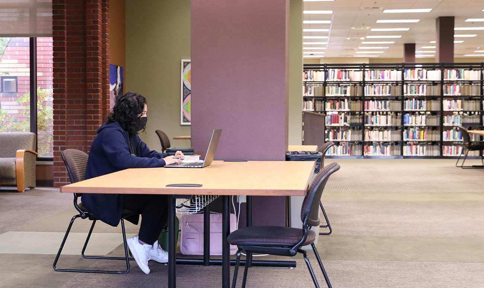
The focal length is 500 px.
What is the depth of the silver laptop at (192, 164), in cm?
319.7
